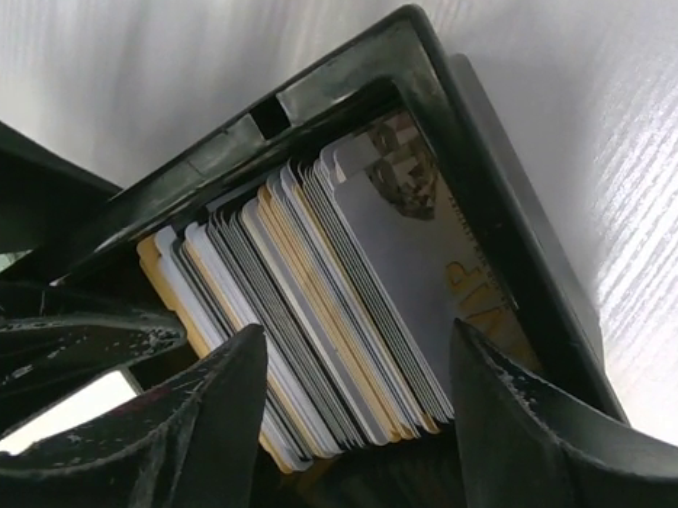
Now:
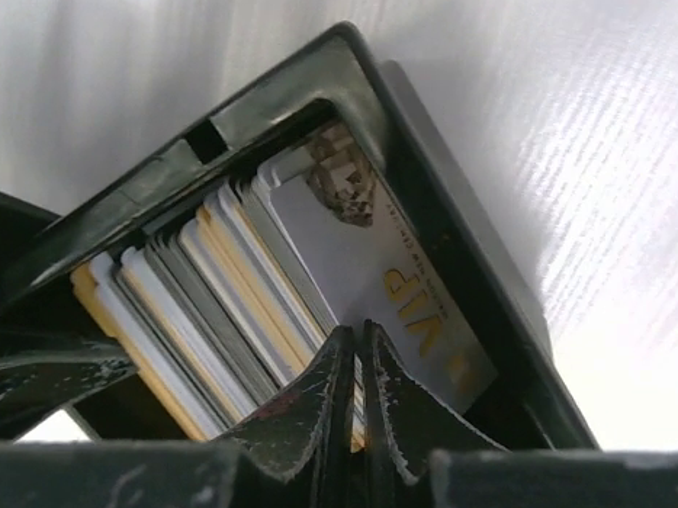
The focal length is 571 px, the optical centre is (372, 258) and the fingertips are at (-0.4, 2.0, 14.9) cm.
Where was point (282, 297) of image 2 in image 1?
[334, 281]
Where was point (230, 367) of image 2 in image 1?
[278, 345]
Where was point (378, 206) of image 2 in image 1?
[439, 200]
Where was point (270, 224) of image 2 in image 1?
[329, 209]
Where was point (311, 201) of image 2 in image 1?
[373, 194]
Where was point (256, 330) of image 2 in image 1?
[306, 311]
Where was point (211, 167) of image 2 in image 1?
[273, 143]
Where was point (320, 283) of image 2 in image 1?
[379, 272]
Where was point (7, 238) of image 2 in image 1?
[78, 205]
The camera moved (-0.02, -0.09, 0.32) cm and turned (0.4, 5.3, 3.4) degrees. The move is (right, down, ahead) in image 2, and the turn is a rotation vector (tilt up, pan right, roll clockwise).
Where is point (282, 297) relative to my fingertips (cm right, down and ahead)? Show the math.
In image 1: (334, 281)
Lens distortion: small
With the camera's turn undone = (334, 281) rotated by (-0.4, -5.3, -3.4) degrees = (282, 289)
Shift in y = 289 - 297 = -8 px, too small to triangulate
Depth ≈ 15.3 cm
Right of the camera = (x - centre x) · depth / focal length = (282 - 372) · 15.3 / 571 = -2.4 cm
Down from the camera = (y - centre y) · depth / focal length = (297 - 258) · 15.3 / 571 = 1.0 cm
Offset = (right, down, depth) - fingertips = (-2.4, 1.0, 15.3) - (-0.4, 2.0, 14.9) = (-2.0, -1.0, 0.4) cm
Between the fingers? maybe
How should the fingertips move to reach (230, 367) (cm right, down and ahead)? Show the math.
In image 1: (278, 345)
Lens distortion: small
With the camera's turn undone = (278, 345) rotated by (-0.4, -5.3, -3.4) degrees = (228, 358)
Shift in y = 358 - 367 = -9 px, too small to triangulate
Depth ≈ 16.4 cm
Right of the camera = (x - centre x) · depth / focal length = (230 - 372) · 16.4 / 571 = -4.1 cm
Down from the camera = (y - centre y) · depth / focal length = (367 - 258) · 16.4 / 571 = 3.1 cm
Offset = (right, down, depth) - fingertips = (-4.1, 3.1, 16.4) - (-0.4, 2.0, 14.9) = (-3.7, 1.1, 1.5) cm
Between the fingers? no
